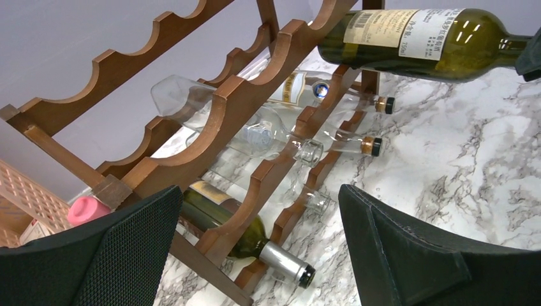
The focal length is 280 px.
### Camera directions only: what left/right, up/down and forward/back move takes the wine rack at x=128, y=178 to the wine bottle at x=436, y=44?
right: 10.2 inches / up: 5.1 inches / forward: 4.3 inches

### Is the wine rack at x=128, y=178 closer to the camera than the white label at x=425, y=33? Answer closer if so, farther if not.
closer

### is the gripper left of the white label? Write 1 for yes and 0 for no.
1

### relative to the white label, is the wine rack at x=128, y=178 down or up in the photo
down

